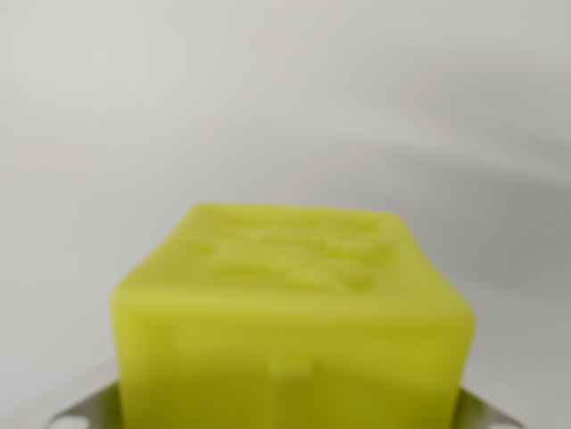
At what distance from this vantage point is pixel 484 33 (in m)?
0.272

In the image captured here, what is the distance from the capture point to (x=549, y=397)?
1.115 feet

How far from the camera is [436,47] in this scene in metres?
0.275

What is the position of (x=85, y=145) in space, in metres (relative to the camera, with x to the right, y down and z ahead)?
(-0.136, -0.046, 0.298)

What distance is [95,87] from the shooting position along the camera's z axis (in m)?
0.288

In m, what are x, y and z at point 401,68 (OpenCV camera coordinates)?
(0.067, -0.091, 0.279)

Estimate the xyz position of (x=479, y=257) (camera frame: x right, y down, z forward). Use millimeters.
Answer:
(129, 29, 313)

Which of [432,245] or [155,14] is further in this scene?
[432,245]

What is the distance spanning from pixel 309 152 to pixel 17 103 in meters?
0.189

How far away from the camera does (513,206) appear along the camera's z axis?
0.991 ft

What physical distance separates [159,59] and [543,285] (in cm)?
29.8

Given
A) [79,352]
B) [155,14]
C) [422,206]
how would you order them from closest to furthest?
[155,14] → [422,206] → [79,352]

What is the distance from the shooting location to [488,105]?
28.4cm

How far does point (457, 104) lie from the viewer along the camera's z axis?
0.285 metres

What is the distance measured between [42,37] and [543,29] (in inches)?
11.93

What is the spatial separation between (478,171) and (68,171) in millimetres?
271

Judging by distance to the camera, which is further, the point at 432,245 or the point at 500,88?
the point at 432,245

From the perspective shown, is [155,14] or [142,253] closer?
[155,14]

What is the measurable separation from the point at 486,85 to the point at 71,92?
26.0 cm

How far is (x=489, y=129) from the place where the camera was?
0.288m

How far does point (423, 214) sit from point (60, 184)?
245 mm

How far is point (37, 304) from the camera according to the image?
331 millimetres

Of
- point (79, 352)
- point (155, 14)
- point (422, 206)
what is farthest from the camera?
point (79, 352)
